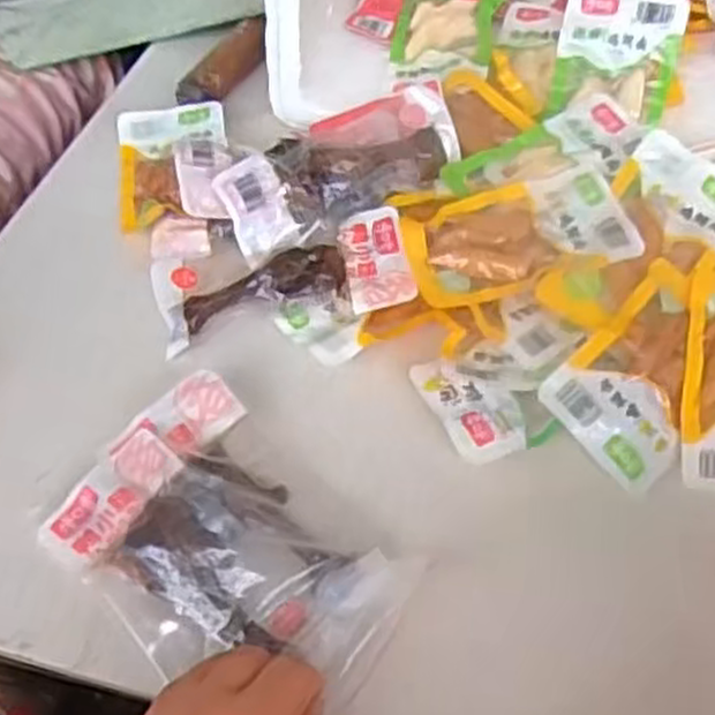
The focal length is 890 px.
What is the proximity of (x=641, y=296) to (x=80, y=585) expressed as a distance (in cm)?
35.7

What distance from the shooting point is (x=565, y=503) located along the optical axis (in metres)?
0.481

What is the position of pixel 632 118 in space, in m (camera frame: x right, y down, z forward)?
(0.189, -0.165, 0.623)

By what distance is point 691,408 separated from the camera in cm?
51.7

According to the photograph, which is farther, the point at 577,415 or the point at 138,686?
the point at 577,415

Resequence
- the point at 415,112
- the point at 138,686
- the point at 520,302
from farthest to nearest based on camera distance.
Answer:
the point at 415,112, the point at 520,302, the point at 138,686

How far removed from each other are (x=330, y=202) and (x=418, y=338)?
0.120m

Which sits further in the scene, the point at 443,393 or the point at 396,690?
the point at 443,393

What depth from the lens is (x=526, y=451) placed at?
0.494 meters

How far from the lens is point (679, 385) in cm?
52.2

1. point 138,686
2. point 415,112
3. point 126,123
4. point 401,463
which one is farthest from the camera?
point 126,123

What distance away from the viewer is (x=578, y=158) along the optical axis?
1.968 ft

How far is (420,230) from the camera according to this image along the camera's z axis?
57.8 centimetres

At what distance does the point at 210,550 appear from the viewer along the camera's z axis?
43.4 cm

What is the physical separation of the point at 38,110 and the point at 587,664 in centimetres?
66.5

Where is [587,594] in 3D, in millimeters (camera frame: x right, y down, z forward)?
(118, 121, 458)

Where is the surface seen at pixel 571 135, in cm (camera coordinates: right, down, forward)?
(14.4, -15.0, 61.0)

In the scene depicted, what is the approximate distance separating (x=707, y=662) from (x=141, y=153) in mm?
513

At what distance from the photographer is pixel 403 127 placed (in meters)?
0.626

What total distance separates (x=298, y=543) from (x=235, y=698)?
0.366 ft

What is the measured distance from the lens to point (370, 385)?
1.742 ft

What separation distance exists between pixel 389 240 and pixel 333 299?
0.055 m

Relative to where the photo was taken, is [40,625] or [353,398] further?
[353,398]
